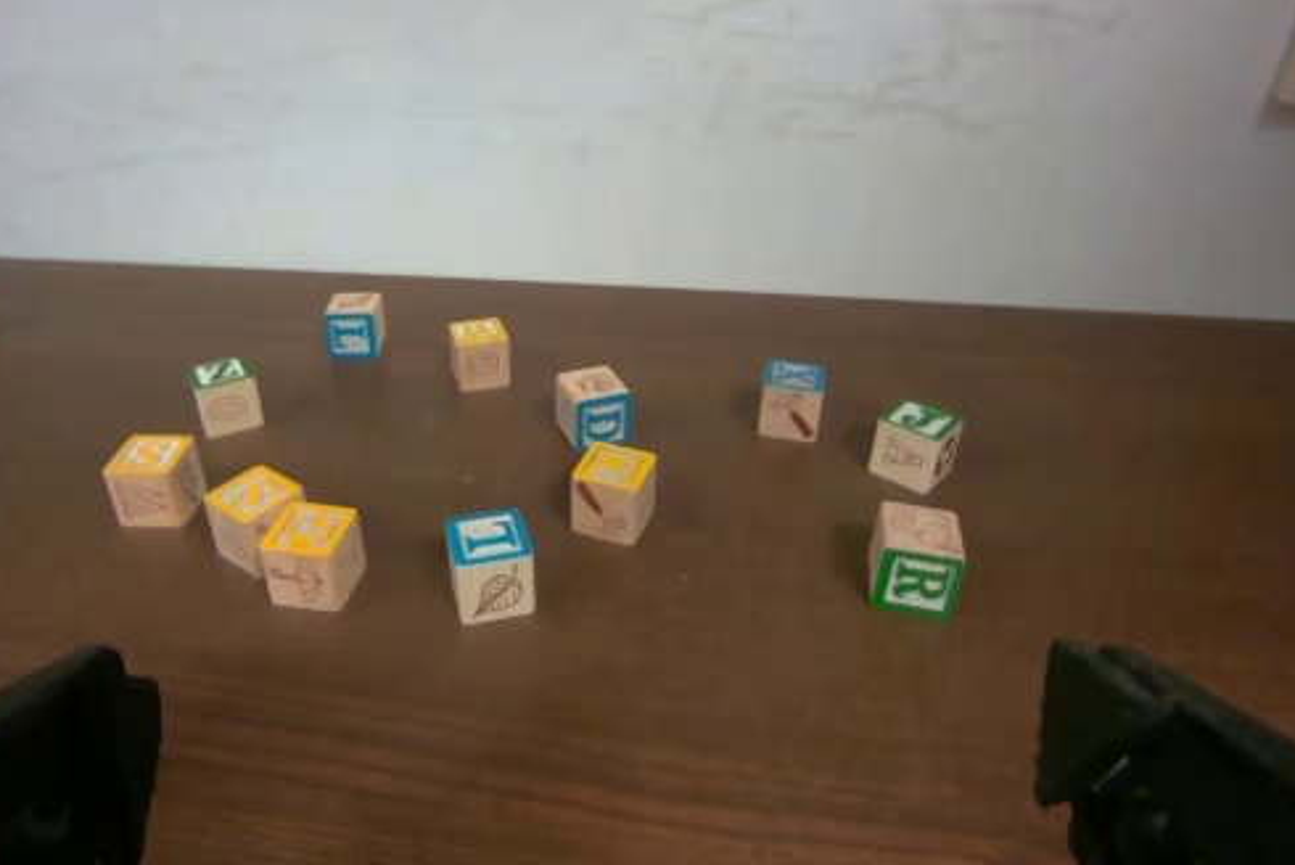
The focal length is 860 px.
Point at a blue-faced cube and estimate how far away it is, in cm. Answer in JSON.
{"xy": [593, 392], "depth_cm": 43.3}
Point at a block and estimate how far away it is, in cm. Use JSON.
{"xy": [915, 535], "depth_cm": 33.5}
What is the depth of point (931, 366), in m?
0.52
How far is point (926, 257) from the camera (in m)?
0.59
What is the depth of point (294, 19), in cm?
57.3
